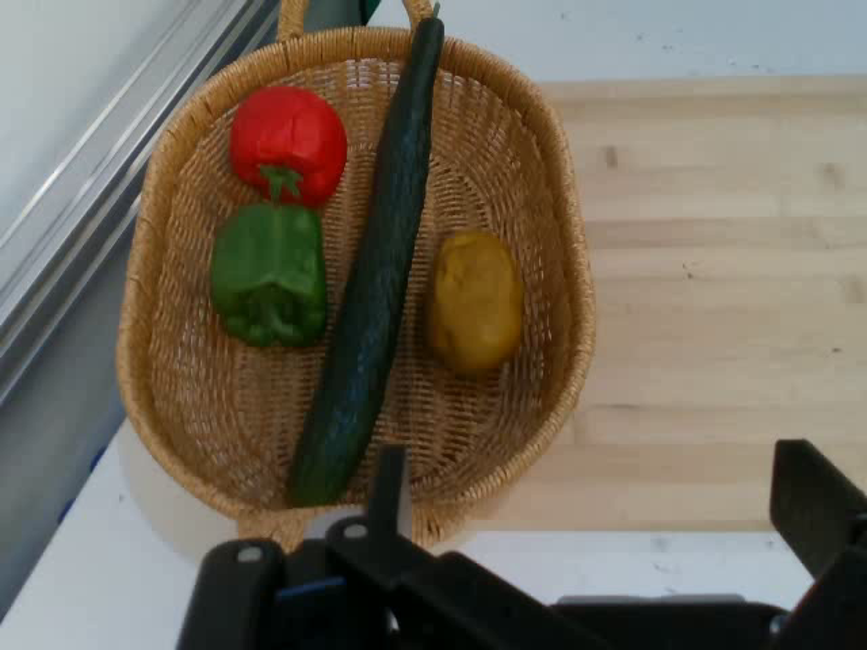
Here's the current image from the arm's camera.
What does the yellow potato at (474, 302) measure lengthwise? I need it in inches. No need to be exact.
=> 3 inches
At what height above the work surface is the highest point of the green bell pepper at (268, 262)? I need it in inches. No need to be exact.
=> 3 inches
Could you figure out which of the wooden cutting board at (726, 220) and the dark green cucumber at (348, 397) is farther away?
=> the wooden cutting board
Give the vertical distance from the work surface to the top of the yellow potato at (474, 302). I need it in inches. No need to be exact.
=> 3 inches
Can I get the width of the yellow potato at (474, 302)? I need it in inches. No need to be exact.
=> 2 inches
